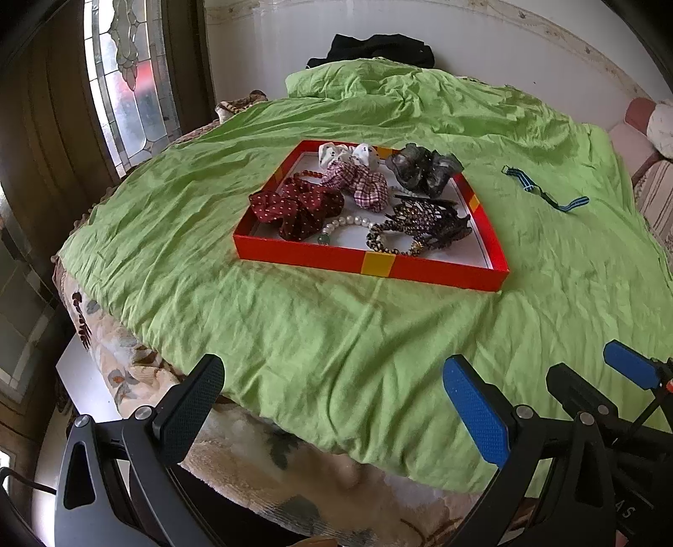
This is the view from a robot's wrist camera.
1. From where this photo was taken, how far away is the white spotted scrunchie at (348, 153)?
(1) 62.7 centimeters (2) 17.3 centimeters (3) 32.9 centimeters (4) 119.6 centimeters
(3)
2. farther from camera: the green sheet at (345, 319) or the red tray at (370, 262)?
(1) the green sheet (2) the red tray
(2)
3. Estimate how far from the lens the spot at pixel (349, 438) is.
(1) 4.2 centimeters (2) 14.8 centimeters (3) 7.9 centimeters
(2)
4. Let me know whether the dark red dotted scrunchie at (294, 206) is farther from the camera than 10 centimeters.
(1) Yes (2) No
(1)
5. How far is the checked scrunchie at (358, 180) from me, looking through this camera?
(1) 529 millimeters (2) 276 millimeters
(2)
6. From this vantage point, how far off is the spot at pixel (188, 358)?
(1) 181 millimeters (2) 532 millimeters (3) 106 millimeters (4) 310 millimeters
(1)
